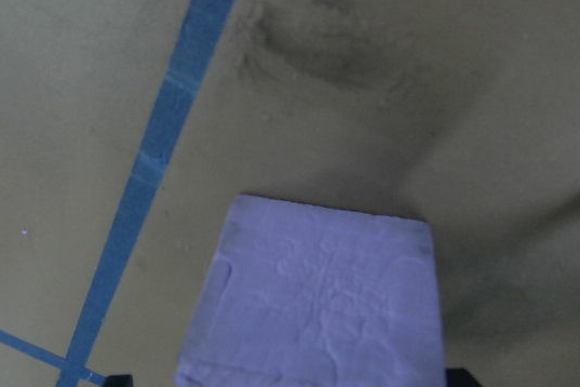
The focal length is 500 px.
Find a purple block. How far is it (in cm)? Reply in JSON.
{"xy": [320, 317], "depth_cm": 11.7}
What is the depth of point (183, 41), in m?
0.132
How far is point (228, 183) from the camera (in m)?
0.155
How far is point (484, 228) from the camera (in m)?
0.145
